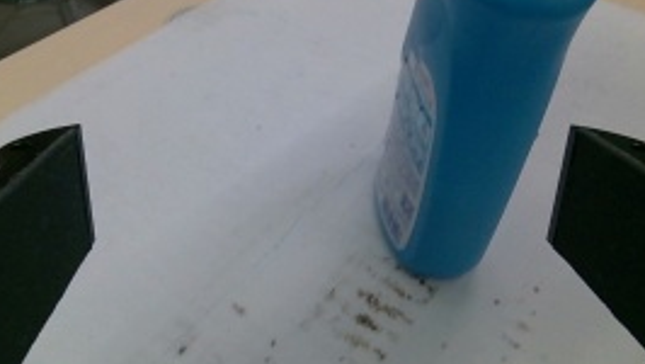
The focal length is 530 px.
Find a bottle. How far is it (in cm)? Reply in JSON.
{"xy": [486, 66], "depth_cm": 17.0}
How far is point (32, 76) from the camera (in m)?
0.409
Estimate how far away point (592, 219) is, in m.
0.089
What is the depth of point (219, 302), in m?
0.254
